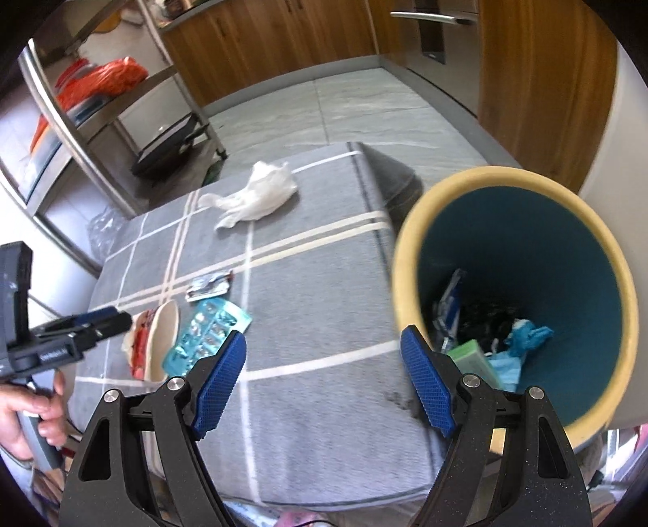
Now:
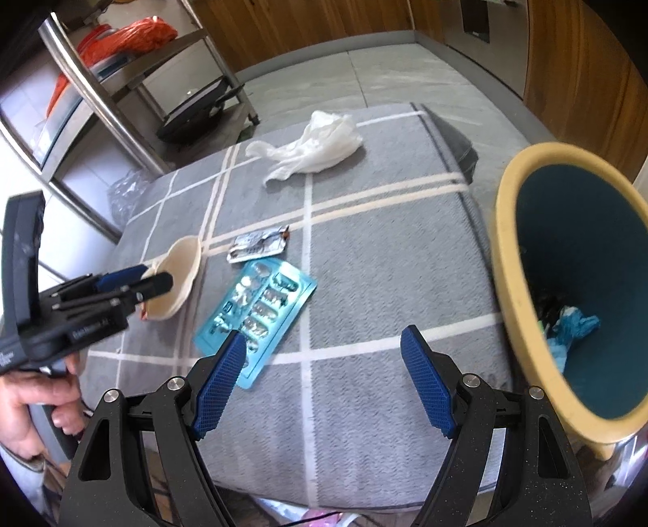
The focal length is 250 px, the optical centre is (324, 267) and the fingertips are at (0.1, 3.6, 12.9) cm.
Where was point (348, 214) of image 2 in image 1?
[279, 257]
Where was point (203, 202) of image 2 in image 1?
[168, 245]
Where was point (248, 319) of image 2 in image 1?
[200, 348]
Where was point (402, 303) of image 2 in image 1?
[317, 333]
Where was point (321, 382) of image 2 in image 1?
[255, 398]
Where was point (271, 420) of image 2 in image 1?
[220, 428]
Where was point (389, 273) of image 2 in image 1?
[308, 308]
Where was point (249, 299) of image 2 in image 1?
[201, 331]
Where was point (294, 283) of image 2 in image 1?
[234, 318]
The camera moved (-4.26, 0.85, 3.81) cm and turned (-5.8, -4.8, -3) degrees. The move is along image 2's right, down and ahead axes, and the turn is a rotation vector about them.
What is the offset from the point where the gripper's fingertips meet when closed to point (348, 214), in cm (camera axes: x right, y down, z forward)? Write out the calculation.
Match in image 1: (279, 257)
Lens distortion: small
Without the rotation = (279, 257) rotated by (5.8, 4.8, 3) degrees = (301, 230)
Parallax in x = 301 - 348 = -47 px
Pixels from centre = 301 - 324 = -23 px
Depth = (focal length * move right - pixels from centre * move ahead) / parallax = (250 * (-4.26) - (-23) * 3.81) / (-47) = (-1065 - (-87.63)) / (-47) = -977.37 / (-47) = 20.8 cm
Right of the camera = (x - centre x) * depth / focal length = (348 - 324) * 20.8 / 250 = 2.0 cm
Down from the camera = (y - centre y) * depth / focal length = (214 - 267) * 20.8 / 250 = -4.4 cm
Offset = (right, down, depth) - fingertips = (2.0, -4.4, 20.8) - (0.1, 3.6, 12.9) = (1.9, -8.0, 7.9) cm
Between the fingers? no
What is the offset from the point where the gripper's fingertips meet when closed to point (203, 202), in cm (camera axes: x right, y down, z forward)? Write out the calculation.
Match in image 1: (168, 245)
Lens distortion: too large to triangulate
Depth: about 28.0 cm
Right of the camera: about -15.3 cm
Down from the camera: about -8.3 cm
Offset = (right, down, depth) - fingertips = (-15.3, -8.3, 28.0) - (0.1, 3.6, 12.9) = (-15.4, -11.9, 15.1) cm
Between the fingers? no
